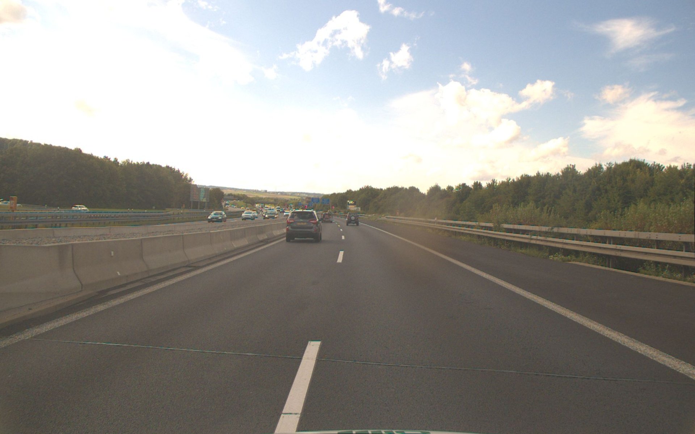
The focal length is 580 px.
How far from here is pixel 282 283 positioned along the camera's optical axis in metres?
12.9

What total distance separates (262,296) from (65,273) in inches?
139

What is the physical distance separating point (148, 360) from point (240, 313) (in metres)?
3.05

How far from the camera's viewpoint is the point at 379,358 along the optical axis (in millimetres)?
6296

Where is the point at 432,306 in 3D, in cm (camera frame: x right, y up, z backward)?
(133, -149, -978)

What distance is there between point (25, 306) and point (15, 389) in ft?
14.0

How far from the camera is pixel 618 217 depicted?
18.4 metres

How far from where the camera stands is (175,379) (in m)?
5.48

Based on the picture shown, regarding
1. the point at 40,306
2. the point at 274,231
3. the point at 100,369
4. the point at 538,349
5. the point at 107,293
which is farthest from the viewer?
the point at 274,231

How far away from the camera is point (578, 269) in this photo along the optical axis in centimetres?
1666

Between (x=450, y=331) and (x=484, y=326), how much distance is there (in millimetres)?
706

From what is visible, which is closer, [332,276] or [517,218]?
[332,276]

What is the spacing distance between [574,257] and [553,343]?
14.0 meters

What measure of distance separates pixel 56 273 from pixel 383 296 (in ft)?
19.0

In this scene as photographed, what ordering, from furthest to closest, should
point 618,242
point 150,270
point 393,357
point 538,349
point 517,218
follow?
point 517,218, point 618,242, point 150,270, point 538,349, point 393,357

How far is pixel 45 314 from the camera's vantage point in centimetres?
872

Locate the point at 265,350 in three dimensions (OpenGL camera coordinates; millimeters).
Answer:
(-1005, -1486, -6663)

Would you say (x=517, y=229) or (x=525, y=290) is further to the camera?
(x=517, y=229)

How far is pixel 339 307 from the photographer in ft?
31.7

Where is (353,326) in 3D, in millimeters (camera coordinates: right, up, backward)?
(1, -1485, -8082)

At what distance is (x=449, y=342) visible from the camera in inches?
276

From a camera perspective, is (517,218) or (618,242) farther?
(517,218)

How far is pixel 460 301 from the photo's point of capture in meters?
10.2
